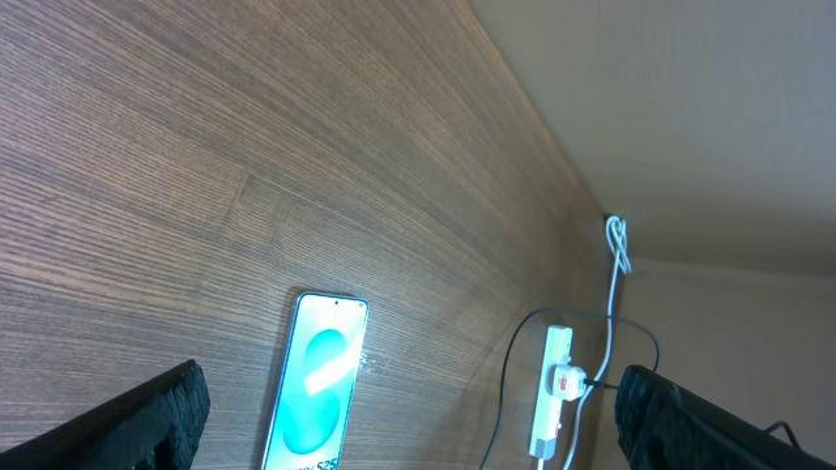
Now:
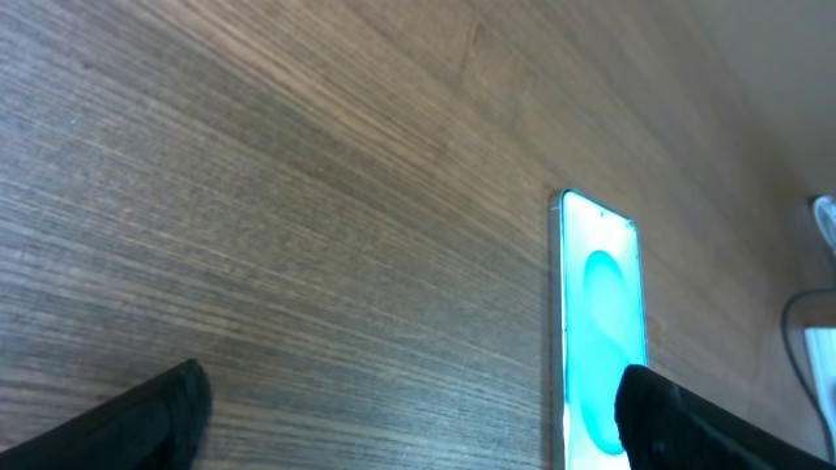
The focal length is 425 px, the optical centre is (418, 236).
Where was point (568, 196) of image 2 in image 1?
[306, 297]
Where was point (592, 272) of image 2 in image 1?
[316, 344]
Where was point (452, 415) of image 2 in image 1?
hidden
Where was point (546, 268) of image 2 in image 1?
[279, 346]
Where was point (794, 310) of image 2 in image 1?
[545, 312]
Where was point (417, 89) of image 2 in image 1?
[178, 251]
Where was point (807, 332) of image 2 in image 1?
[550, 327]
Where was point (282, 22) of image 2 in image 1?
[59, 239]
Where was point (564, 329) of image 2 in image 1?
[281, 387]
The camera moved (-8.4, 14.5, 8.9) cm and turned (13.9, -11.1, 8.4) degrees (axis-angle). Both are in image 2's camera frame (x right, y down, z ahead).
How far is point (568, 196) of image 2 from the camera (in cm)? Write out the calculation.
Match in image 1: (306, 297)
Lens distortion: small
With the camera's turn undone = (306, 297) rotated by (-13.9, 11.1, -8.4) degrees = (404, 415)
Parallax in y = 415 - 196 = 219 px
Pixels from centre = 415 - 236 = 179 px
Depth = (focal length · move down - pixels from centre · move ahead) / parallax = (425 · 14.5 - 179 · 8.9) / 219 = (6162.5 - 1593.1) / 219 = 4569.4 / 219 = 20.9 cm
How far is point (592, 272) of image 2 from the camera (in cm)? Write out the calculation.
Match in image 1: (316, 344)
Lens distortion: small
With the camera's turn undone = (316, 344) rotated by (-13.9, 11.1, -8.4) degrees = (420, 468)
Parallax in y = 468 - 272 = 196 px
Pixels from centre = 468 - 236 = 232 px
Depth = (focal length · move down - pixels from centre · move ahead) / parallax = (425 · 14.5 - 232 · 8.9) / 196 = (6162.5 - 2064.8) / 196 = 4097.7 / 196 = 20.9 cm
